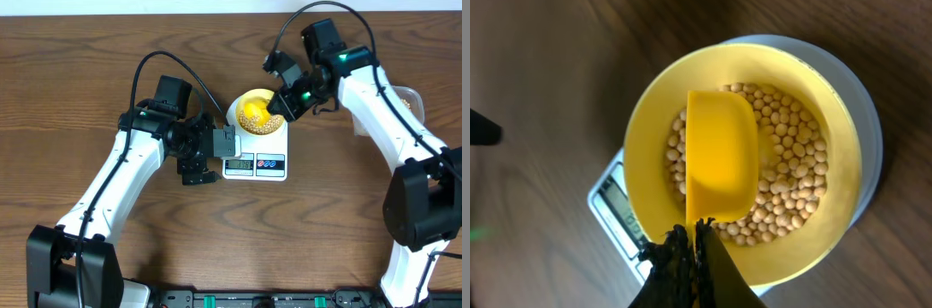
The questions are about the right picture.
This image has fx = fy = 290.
In the real world, the longest dimension of the scoop at x=720, y=160 is about fifty-seven millimetres.
The direct distance between the bowl at x=839, y=169 and the scoop at x=720, y=160 works out to sixty-five millimetres.
The depth of the bowl at x=839, y=169 is one hundred forty-one millimetres.
